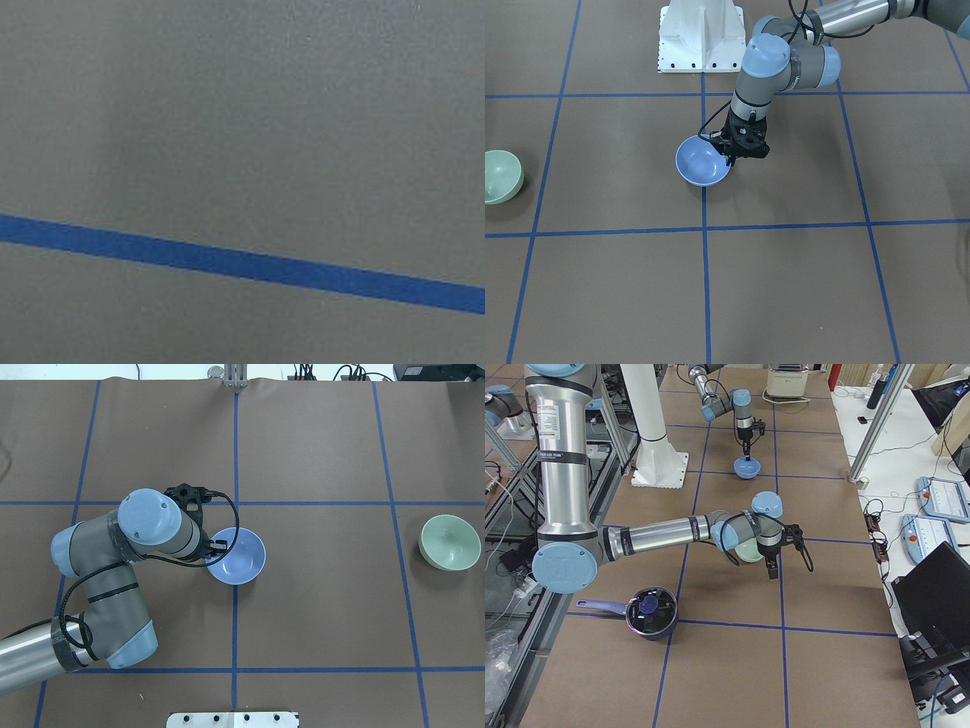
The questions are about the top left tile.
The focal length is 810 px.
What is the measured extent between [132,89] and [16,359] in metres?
0.111

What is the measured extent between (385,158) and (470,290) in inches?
2.38

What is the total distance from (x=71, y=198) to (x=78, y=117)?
0.032m

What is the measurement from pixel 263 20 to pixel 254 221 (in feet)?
0.262

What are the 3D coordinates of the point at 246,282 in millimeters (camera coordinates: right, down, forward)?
(2, 38, 312)

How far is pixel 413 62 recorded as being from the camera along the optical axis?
1.043 feet

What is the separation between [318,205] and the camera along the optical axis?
314 mm

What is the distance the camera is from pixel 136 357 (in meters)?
0.310

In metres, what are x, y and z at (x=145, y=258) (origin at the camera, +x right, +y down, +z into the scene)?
(-0.037, 0.029, 0.315)

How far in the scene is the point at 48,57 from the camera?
32.5 cm

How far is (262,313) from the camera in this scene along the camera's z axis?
0.310 meters

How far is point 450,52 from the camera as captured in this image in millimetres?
318

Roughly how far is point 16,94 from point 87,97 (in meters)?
0.027

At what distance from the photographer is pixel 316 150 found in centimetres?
31.6

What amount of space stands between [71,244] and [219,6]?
0.109 meters

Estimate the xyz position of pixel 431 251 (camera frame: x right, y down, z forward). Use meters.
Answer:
(0.073, 0.027, 0.310)

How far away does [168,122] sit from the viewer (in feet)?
1.050

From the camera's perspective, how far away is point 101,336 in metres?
0.312
